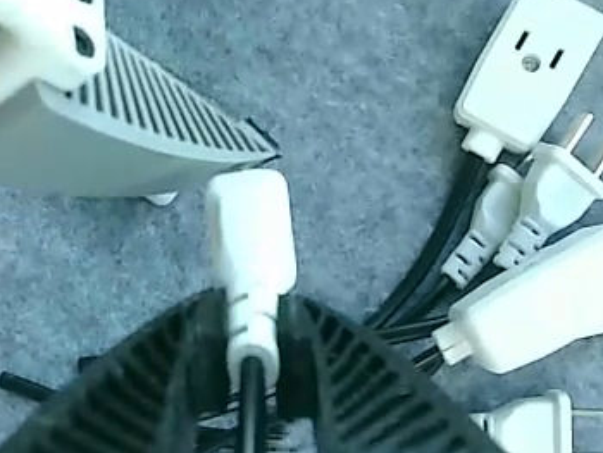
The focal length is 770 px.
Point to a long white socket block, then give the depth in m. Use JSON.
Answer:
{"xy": [583, 290], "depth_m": 0.196}

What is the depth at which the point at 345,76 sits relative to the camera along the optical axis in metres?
0.250

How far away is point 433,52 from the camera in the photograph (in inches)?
9.97

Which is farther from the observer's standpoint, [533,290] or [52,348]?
[52,348]

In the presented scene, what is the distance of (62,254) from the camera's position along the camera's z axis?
0.237m

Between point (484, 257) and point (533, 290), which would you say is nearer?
point (533, 290)

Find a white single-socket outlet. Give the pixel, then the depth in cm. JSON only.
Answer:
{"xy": [531, 59], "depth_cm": 23.3}

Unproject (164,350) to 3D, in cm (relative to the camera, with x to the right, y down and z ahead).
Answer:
(-1.9, 1.7, 10.9)

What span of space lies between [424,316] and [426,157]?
51 millimetres

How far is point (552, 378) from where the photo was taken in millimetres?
239

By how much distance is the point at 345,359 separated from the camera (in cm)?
10.8

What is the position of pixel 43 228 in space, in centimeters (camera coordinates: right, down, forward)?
(-7.8, 0.0, 23.8)

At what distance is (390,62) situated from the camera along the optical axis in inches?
9.90

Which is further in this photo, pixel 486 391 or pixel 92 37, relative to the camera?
pixel 486 391

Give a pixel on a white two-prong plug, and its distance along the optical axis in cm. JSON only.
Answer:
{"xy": [248, 240], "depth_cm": 13.5}

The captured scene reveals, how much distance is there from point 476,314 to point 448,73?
0.090 meters

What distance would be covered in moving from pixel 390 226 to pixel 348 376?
5.61 inches

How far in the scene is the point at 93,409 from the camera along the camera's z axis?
9.6 centimetres

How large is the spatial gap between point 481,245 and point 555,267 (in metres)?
0.040

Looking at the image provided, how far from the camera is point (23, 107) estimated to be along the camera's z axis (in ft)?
0.362
